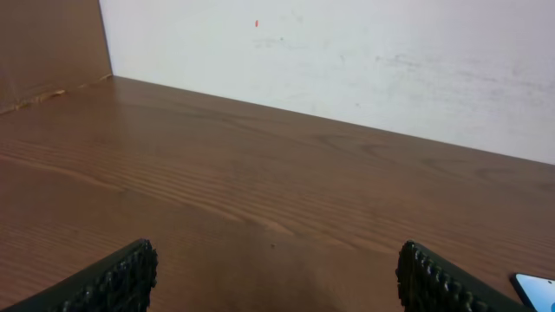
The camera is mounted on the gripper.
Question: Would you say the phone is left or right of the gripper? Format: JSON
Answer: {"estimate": "right"}

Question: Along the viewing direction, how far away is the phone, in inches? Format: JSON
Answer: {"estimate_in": 11.4}

